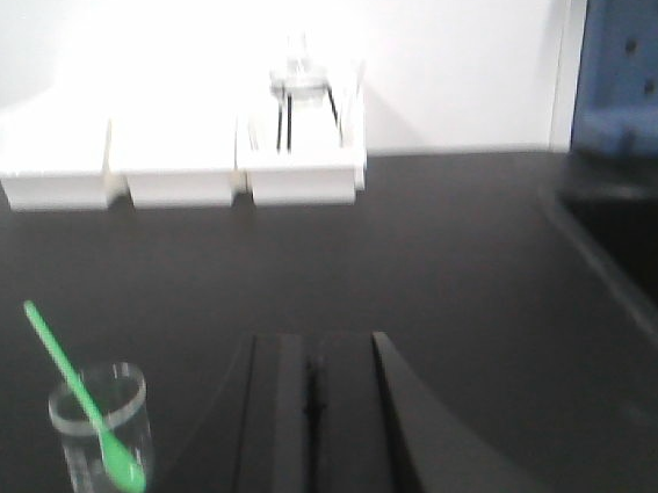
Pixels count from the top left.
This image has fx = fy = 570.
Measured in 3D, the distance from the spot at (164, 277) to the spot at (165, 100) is 371 mm.
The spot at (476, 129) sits 877 mm from the camera.
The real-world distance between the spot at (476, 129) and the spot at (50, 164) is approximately 598 mm.
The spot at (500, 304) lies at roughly 487 mm from the camera.
